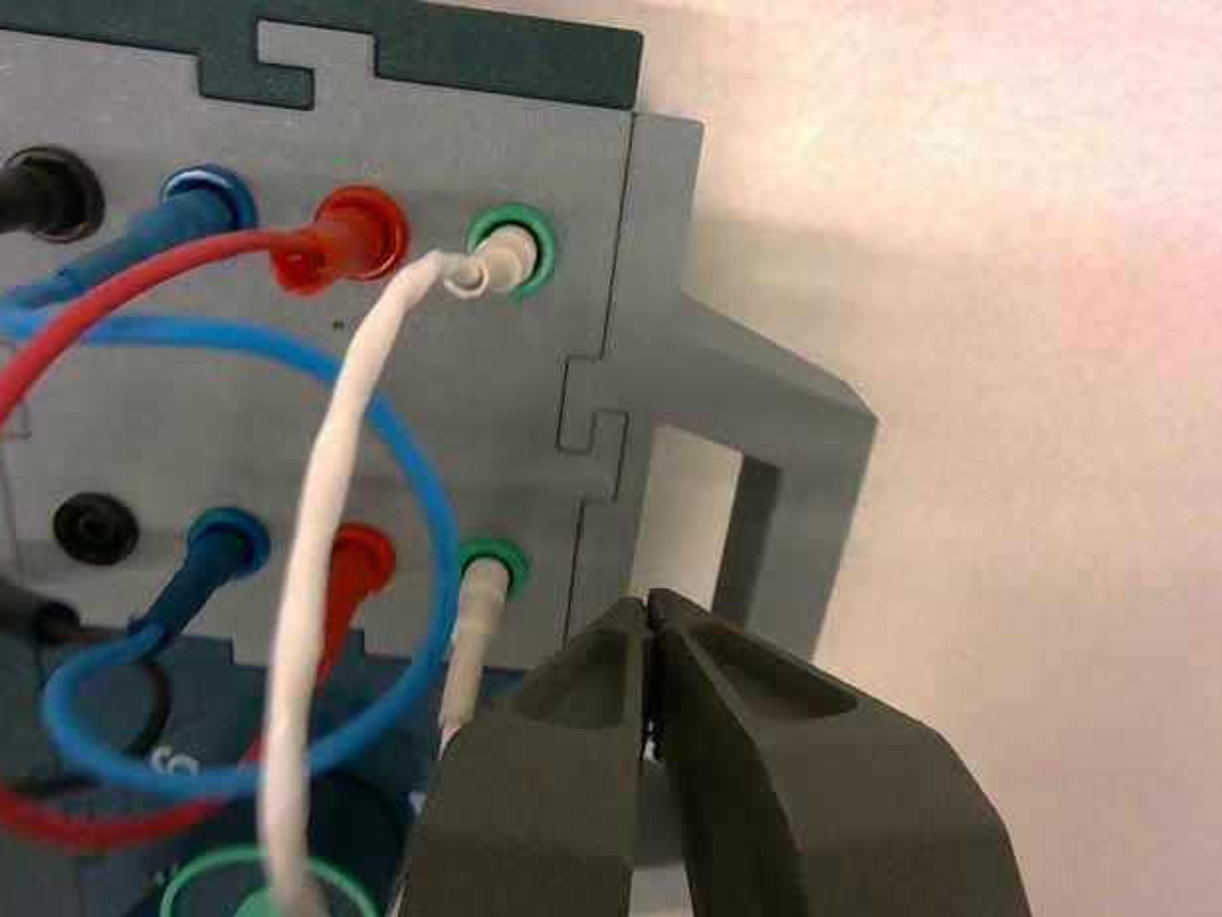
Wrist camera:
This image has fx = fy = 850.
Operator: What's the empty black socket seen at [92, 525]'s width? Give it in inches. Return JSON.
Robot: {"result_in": 0.6}
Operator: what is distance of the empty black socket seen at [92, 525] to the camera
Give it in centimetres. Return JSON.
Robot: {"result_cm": 15.7}
